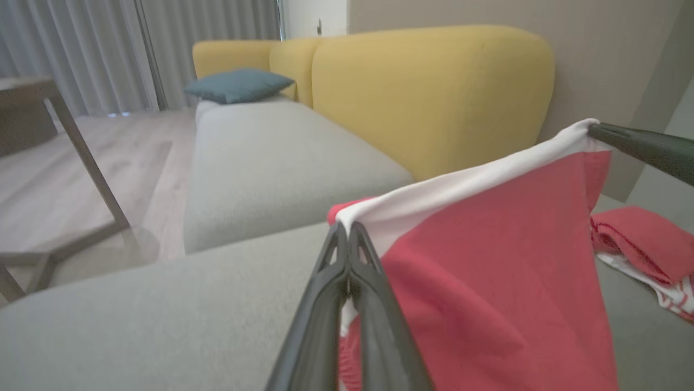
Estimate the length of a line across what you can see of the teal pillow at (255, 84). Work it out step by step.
Actual span ≈ 64.7 cm
Endpoints: (184, 90), (294, 81)
Apparent span = √((294 - 184)² + (90 - 81)²) = 110 px
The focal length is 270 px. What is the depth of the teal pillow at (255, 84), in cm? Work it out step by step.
Depth = focal length × actual span / apparent span = 270 × 64.7 / 110 = 158.8 cm
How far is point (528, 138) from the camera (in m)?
0.68
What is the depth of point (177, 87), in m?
2.96
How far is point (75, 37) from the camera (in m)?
2.42
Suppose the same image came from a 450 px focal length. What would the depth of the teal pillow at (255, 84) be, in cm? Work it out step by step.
Depth = focal length × actual span / apparent span = 450 × 64.7 / 110 = 264.7 cm
